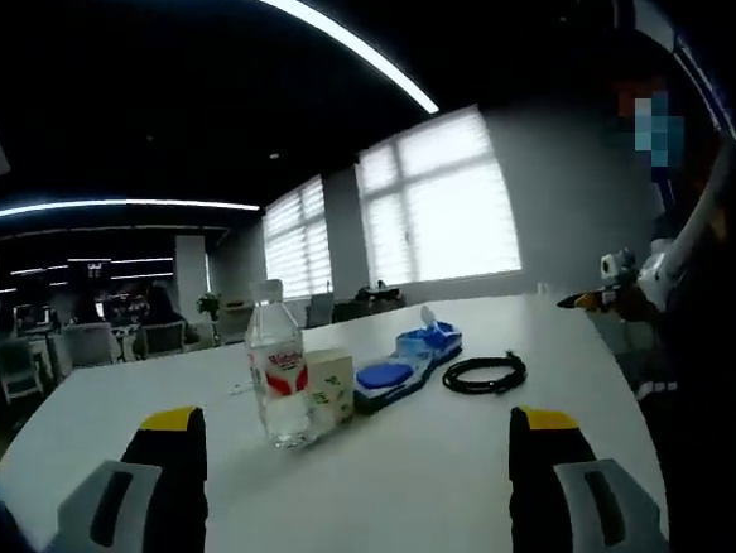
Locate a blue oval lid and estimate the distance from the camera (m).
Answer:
[381, 379], 0.393 m

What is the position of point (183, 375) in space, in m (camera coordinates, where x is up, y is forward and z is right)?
(-0.238, 0.507, -0.452)

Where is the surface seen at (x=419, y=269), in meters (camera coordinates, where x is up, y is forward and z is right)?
(0.075, 2.809, 0.549)

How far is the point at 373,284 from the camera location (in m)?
3.207

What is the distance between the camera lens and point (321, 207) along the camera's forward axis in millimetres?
3847

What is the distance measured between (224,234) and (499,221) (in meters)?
5.748

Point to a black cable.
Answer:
(482, 373)

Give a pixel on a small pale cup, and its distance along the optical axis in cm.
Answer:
[331, 388], 28.7 cm

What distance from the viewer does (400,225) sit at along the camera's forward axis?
294.0 cm

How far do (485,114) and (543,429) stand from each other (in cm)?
296.5

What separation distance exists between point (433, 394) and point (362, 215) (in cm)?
307.6

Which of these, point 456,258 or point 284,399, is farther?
point 456,258

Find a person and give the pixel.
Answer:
[710,346]

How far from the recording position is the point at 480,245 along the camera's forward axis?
2.362m

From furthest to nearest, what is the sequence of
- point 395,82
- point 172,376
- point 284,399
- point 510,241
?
point 510,241
point 395,82
point 172,376
point 284,399

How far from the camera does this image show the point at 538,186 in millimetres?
1936

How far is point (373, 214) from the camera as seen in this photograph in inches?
125.97

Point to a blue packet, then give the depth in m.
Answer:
[429, 341], 0.504 m

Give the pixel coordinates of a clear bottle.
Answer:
[278,368]

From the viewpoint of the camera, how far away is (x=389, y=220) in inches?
120.14

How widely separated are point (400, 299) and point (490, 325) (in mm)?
2028

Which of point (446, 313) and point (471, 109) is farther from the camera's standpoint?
point (471, 109)

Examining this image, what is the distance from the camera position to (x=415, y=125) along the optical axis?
2745 mm
